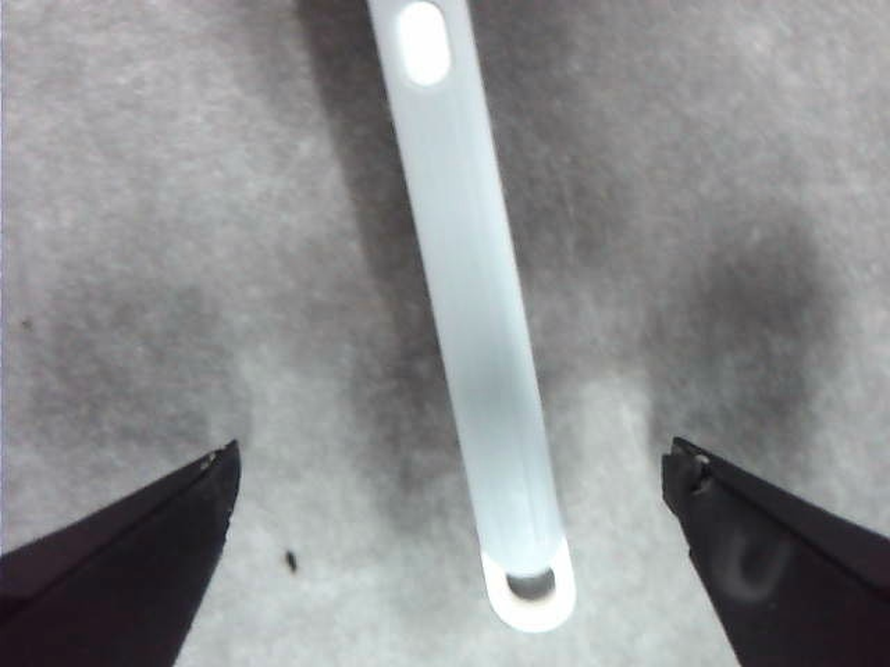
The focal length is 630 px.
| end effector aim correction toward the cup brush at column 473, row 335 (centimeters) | right 0, up 3 |
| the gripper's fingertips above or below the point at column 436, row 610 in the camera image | above |
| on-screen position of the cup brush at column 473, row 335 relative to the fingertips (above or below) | above |
